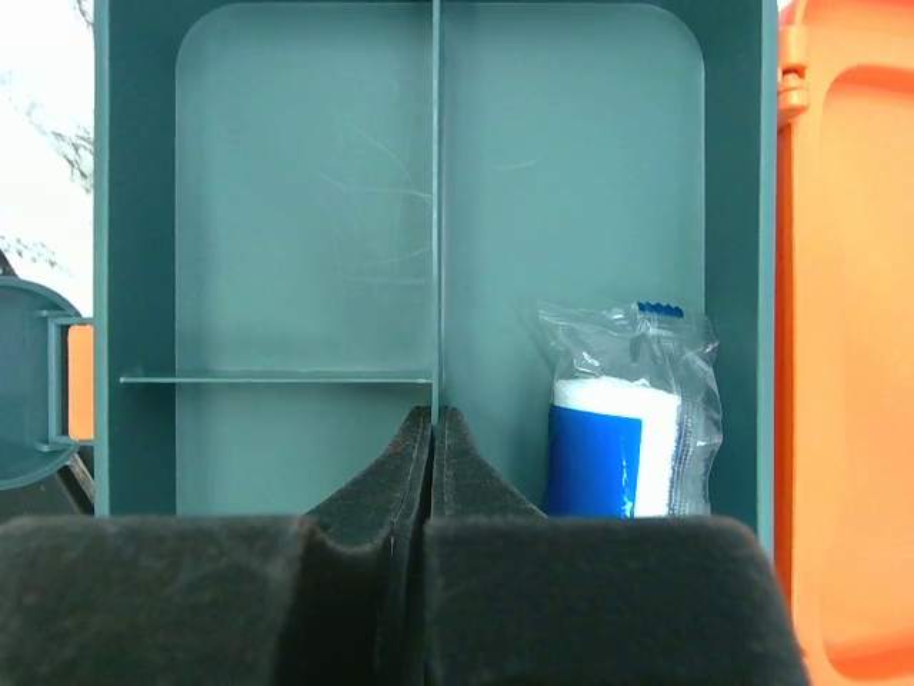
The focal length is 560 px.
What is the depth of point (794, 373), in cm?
14.6
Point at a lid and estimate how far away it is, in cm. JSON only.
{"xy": [33, 439], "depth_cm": 13.7}
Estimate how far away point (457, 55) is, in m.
0.144
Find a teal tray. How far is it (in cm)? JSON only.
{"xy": [344, 189], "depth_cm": 14.7}
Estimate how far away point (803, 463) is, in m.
0.147
